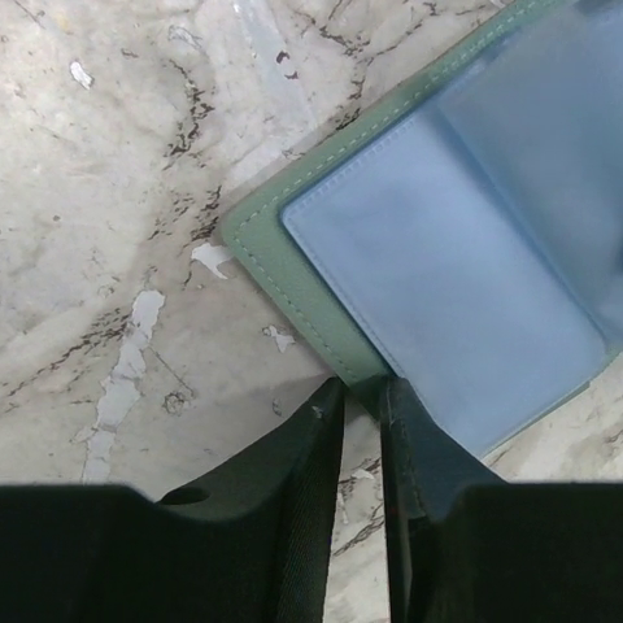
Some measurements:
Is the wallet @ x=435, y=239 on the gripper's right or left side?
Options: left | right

right

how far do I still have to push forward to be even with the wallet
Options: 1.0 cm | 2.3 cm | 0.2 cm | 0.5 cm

2.3 cm

